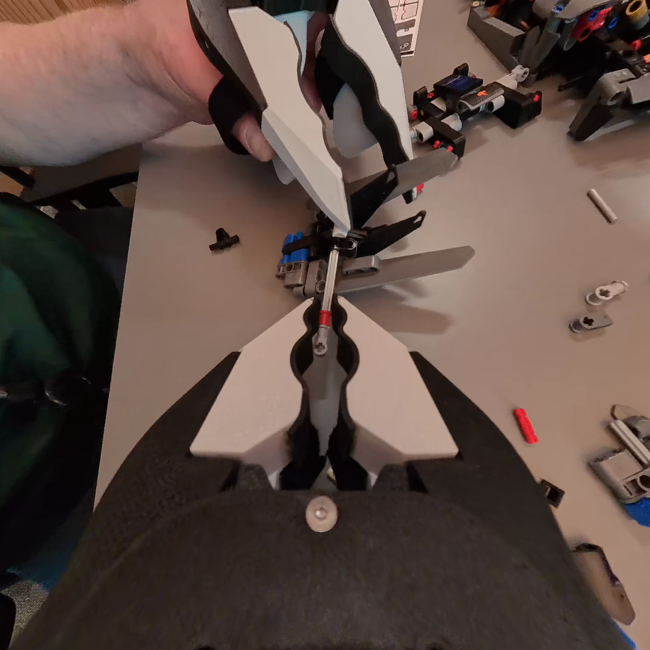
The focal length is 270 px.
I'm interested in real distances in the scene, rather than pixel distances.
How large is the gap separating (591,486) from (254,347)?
0.513ft

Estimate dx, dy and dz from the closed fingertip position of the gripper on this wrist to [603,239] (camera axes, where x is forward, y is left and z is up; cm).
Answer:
(0.1, -15.6, 3.3)

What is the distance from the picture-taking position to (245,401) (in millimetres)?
76

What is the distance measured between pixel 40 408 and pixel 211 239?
16.2cm

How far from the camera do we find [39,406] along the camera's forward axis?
7.02 inches

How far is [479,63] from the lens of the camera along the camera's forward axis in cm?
22.1

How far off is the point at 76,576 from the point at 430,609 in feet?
0.185

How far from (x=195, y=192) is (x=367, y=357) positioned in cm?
23.8

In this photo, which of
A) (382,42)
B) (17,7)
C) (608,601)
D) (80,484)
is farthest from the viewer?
(17,7)

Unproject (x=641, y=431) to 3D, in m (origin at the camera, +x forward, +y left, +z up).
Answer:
(0.117, -0.135, -0.046)

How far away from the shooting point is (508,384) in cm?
14.0

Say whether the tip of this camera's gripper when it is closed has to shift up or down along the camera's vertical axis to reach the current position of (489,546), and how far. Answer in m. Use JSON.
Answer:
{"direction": "down", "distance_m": 0.052}

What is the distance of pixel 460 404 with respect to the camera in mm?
76

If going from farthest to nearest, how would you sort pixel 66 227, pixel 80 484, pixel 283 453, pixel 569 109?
1. pixel 66 227
2. pixel 80 484
3. pixel 569 109
4. pixel 283 453

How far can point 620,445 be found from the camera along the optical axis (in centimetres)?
12.2

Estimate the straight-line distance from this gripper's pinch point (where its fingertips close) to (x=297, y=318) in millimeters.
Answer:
44

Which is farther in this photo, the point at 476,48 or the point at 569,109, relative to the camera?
the point at 476,48

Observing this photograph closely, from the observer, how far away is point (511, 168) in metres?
0.182

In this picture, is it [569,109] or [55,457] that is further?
[55,457]

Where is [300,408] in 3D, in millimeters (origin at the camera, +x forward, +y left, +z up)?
(74, 7, -23)

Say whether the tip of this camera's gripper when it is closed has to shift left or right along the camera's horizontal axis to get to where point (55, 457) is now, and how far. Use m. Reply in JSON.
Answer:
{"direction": "left", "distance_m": 0.211}

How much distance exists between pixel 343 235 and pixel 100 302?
22.3 centimetres

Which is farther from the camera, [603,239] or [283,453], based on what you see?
[603,239]

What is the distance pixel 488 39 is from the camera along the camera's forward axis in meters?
0.222

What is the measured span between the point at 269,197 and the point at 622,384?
0.247 meters

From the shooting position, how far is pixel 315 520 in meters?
0.050

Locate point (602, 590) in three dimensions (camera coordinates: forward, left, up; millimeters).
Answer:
(103, -105, -100)
